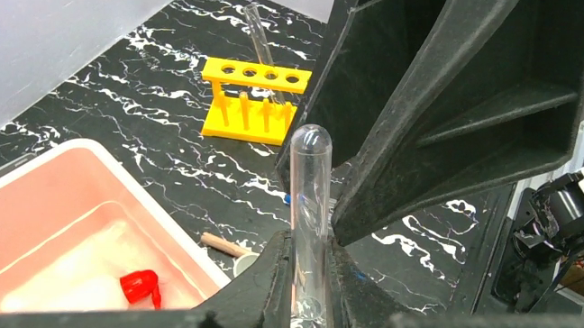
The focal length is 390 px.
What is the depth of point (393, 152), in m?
0.11
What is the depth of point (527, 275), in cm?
52.9
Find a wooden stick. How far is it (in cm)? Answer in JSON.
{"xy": [208, 239], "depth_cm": 51.7}
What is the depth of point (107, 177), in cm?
42.4
